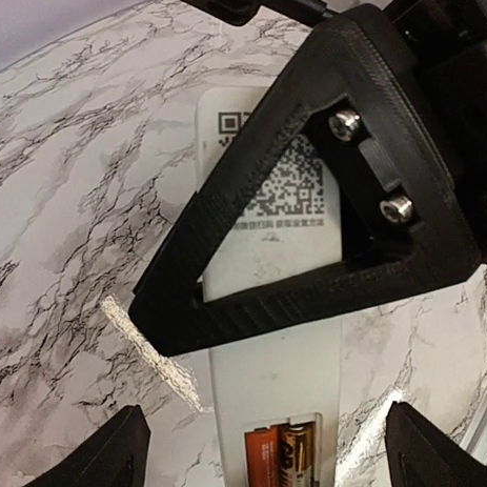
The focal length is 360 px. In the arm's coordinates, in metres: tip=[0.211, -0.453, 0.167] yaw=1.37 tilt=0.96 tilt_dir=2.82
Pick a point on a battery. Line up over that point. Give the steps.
Battery: pixel (263, 468)
Where the gripper would land: (265, 426)
Offset right in the picture: about 0.001 m
Offset up in the picture: about -0.013 m
Picture right, in the arm's axes = (cos(yaw), sin(yaw)) = (cos(1.37), sin(1.37)) = (0.199, 0.980)
Picture up, in the arm's axes = (-sin(yaw), cos(yaw)) = (-0.980, 0.199)
Move = offset right * picture right + offset up * picture up = 0.001 * (0.199, 0.980) + (-0.013) * (-0.980, 0.199) = (0.013, -0.002) m
Target = tip + move = (0.211, -0.453) + (0.013, -0.002) = (0.224, -0.455) m
Distance to move = sqrt(0.013^2 + (-0.002)^2) = 0.013 m
Already lined up (within 0.02 m)? 0.013 < 0.02, so yes
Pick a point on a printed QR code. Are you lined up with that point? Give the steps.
Printed QR code: pixel (291, 191)
Where the gripper would land: (265, 426)
Offset right in the picture: about 0.001 m
Offset up in the picture: about 0.051 m
Picture right, in the arm's axes = (cos(yaw), sin(yaw)) = (cos(1.37), sin(1.37)) = (0.199, 0.980)
Picture up, in the arm's axes = (-sin(yaw), cos(yaw)) = (-0.980, 0.199)
Move = offset right * picture right + offset up * picture up = 0.001 * (0.199, 0.980) + 0.051 * (-0.980, 0.199) = (-0.050, 0.011) m
Target = tip + move = (0.211, -0.453) + (-0.050, 0.011) = (0.161, -0.442) m
Distance to move = sqrt((-0.050)^2 + 0.011^2) = 0.051 m
Lined up (within 0.02 m)? 0.051 >= 0.02, so no
